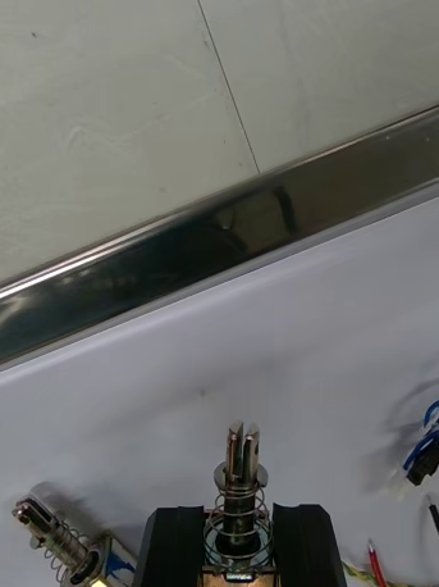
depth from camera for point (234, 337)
Its depth is about 11.8 centimetres.
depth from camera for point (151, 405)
Its depth is about 12.2 centimetres.
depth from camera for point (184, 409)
Its depth is about 12.3 centimetres.
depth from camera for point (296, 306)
Its depth is about 11.8 centimetres.
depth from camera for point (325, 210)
Its depth is about 8.4 centimetres.
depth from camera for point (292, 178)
Its depth is about 8.3 centimetres.
